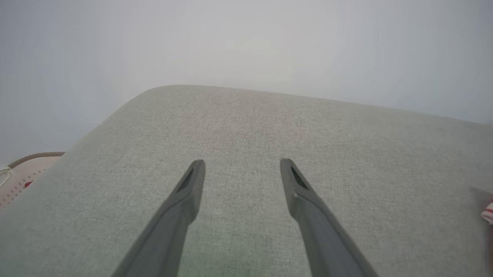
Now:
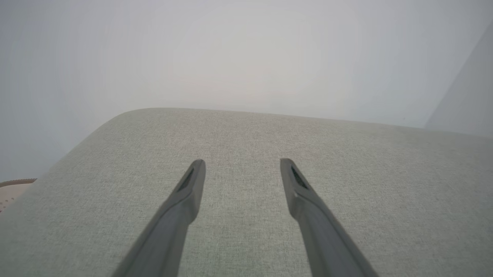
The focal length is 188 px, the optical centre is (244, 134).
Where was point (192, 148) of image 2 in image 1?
[226, 133]
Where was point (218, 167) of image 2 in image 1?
[258, 159]
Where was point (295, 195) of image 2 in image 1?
on the gripper
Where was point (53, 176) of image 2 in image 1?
[76, 156]
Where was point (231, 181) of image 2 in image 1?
[276, 179]
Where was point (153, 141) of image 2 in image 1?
[182, 122]
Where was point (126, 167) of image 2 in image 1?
[153, 150]
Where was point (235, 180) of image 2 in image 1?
[280, 177]
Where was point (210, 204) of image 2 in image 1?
[251, 207]
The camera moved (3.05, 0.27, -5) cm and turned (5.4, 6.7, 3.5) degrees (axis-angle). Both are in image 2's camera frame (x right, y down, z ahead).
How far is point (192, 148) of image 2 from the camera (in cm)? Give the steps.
Match in image 1: (226, 133)
Lens distortion: small
With the camera's turn undone = (226, 133) rotated by (-5.4, -6.7, -3.5) degrees = (204, 153)
Disparity in x = 204 - 192 = 12 px
Pixels from centre = 204 - 244 = -40 px
Depth = (focal length × move right - pixels from centre × move ahead) / disparity = (188 × 3.05 - (-40) × (-5)) / 12 = (573.4 - 200) / 12 = 373.4 / 12 = 31.1 cm
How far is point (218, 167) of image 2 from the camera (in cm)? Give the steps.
Match in image 1: (258, 159)
Lens distortion: small
With the camera's turn undone = (258, 159) rotated by (-5.4, -6.7, -3.5) degrees = (238, 177)
Disparity in x = 238 - 218 = 20 px
Pixels from centre = 238 - 244 = -6 px
Depth = (focal length × move right - pixels from centre × move ahead) / disparity = (188 × 3.05 - (-6) × (-5)) / 20 = (573.4 - 30) / 20 = 543.4 / 20 = 27.2 cm
